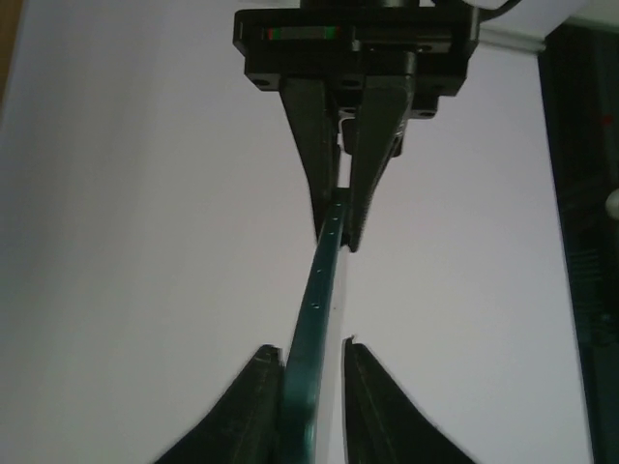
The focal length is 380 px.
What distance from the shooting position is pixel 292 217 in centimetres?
60.3

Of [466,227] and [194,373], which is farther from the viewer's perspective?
[466,227]

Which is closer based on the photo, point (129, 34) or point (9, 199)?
point (9, 199)

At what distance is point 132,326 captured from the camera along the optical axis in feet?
1.714

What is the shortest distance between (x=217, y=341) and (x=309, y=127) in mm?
449

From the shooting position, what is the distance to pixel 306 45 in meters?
0.155

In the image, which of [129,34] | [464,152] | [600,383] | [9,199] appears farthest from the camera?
[600,383]

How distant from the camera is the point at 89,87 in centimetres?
57.8

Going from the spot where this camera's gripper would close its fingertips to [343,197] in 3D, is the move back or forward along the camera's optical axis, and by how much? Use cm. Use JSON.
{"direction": "forward", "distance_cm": 7.7}

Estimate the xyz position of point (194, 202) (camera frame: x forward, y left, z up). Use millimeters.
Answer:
(576, 177, 47)

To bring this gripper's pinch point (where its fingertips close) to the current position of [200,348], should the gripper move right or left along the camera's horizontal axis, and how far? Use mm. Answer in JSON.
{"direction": "left", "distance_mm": 157}

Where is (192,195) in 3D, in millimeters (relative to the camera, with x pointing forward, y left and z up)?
(577, 180, 58)

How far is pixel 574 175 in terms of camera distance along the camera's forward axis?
63.85 inches

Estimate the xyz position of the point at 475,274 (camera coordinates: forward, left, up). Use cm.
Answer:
(65.2, -28.4, -7.0)

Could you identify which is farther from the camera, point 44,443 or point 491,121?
point 491,121

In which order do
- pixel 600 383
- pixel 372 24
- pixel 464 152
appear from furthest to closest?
pixel 600 383 > pixel 464 152 > pixel 372 24

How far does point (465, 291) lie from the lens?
64.1 cm

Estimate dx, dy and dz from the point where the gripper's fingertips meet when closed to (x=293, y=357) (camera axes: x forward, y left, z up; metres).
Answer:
(-0.009, 0.004, 0.005)

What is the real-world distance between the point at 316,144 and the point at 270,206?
0.439 metres

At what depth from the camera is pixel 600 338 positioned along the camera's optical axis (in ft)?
4.824

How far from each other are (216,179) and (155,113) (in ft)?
0.466

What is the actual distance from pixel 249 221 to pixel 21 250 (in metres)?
0.312

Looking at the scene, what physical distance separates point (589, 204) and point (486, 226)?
1233mm

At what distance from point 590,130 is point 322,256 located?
182.9cm

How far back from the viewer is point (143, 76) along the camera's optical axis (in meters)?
0.599

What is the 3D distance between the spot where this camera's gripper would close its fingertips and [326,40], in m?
0.126

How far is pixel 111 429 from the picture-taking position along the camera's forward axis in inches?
19.38
